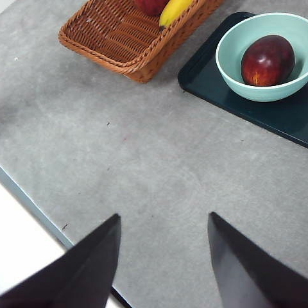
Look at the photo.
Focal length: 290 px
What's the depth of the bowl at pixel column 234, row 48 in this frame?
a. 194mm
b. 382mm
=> b. 382mm
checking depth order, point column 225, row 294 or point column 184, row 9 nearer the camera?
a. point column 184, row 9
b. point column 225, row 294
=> b. point column 225, row 294
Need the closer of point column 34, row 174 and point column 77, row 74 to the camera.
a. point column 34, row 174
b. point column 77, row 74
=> a. point column 34, row 174
